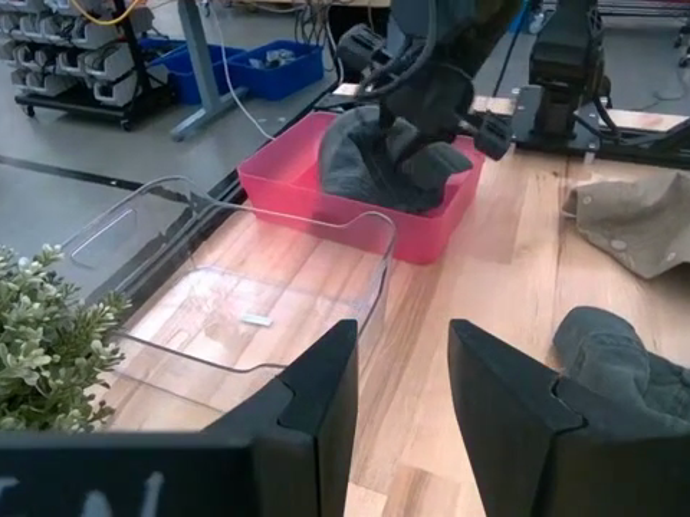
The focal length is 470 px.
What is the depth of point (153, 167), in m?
2.471
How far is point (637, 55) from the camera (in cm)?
351.9
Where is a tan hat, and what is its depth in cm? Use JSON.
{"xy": [680, 217], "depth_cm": 48.1}
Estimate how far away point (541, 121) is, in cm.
66.6
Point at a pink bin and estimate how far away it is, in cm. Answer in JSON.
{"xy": [427, 231], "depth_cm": 46.5}
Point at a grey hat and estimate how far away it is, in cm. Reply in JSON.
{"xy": [406, 188], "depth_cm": 49.8}
